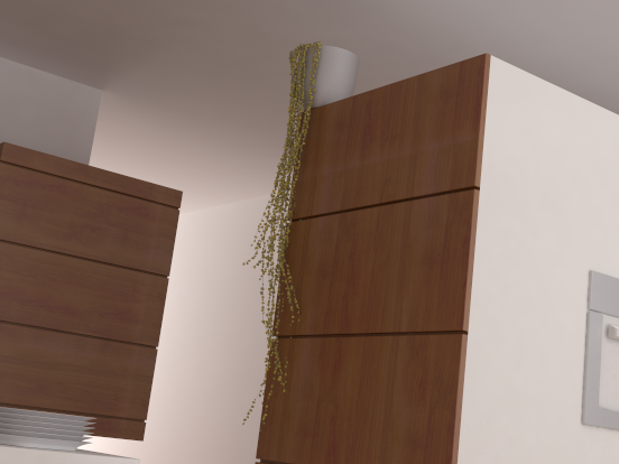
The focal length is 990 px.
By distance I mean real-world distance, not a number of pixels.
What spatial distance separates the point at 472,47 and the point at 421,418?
185cm

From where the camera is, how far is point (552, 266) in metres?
2.88

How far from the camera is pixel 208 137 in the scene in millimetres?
5695

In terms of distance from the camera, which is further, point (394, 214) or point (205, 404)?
point (205, 404)

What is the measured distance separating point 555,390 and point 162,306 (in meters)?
2.41

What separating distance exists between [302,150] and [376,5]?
728 millimetres

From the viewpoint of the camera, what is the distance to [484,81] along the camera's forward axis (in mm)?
2785

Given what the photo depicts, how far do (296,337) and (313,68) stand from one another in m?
0.93

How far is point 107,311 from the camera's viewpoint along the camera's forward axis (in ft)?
15.2

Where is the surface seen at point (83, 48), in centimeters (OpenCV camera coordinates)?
(-103, -84, 457)

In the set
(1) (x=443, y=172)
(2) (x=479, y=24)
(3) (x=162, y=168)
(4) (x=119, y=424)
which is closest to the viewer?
(1) (x=443, y=172)

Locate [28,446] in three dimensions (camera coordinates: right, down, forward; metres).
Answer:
(-0.56, 0.43, 2.02)

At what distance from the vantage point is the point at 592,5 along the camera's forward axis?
3495 millimetres

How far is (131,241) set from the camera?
4.73 metres

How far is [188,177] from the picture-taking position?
6665mm

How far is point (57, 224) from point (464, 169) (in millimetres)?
2352

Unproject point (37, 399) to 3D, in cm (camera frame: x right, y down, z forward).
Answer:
(-118, 72, 439)

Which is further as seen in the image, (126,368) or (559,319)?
(126,368)

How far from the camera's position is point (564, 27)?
12.1ft

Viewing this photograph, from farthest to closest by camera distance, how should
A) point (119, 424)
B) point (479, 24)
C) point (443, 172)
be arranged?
point (119, 424)
point (479, 24)
point (443, 172)

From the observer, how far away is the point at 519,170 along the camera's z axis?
2.83 metres

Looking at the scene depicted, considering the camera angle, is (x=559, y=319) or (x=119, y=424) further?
(x=119, y=424)

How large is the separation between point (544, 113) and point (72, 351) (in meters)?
2.52
